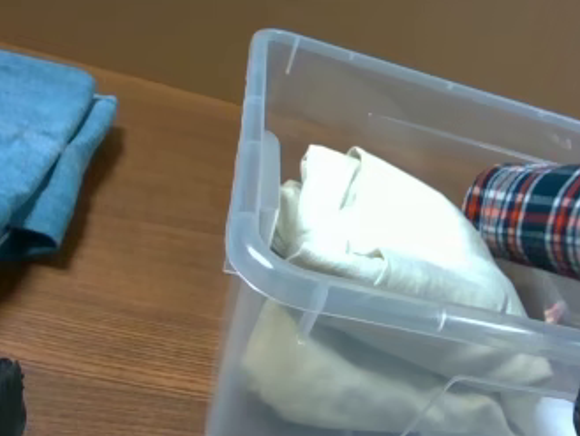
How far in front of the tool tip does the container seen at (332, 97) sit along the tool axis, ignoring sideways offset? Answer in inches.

around 13 inches

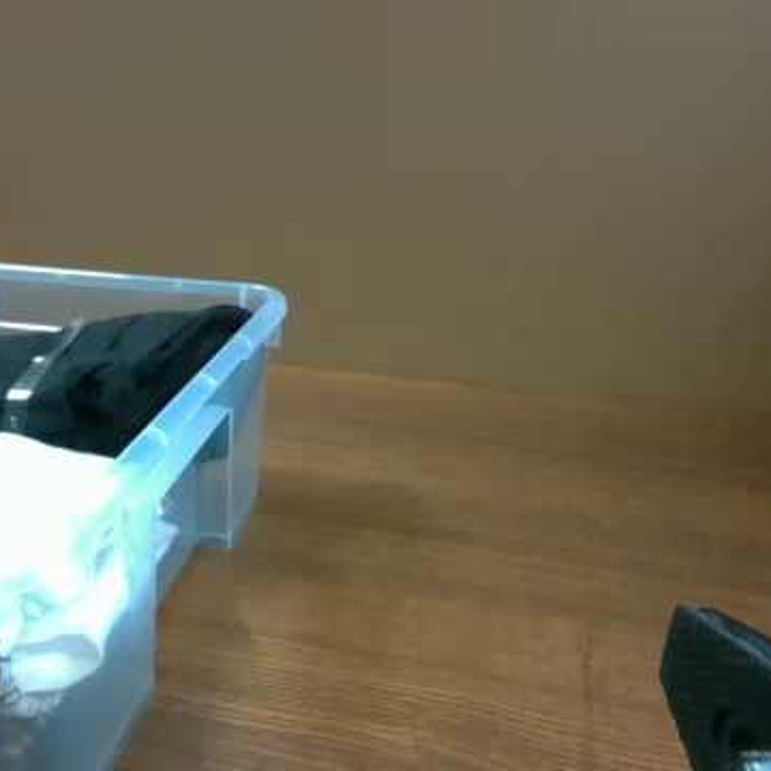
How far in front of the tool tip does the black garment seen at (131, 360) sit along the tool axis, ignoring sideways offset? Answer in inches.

around 10 inches

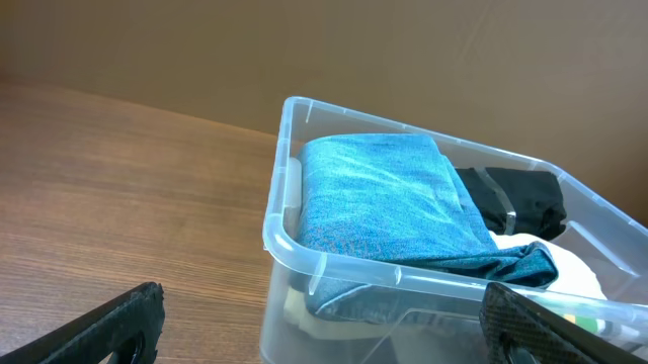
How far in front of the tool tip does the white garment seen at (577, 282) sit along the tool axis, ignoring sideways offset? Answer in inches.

around 7 inches

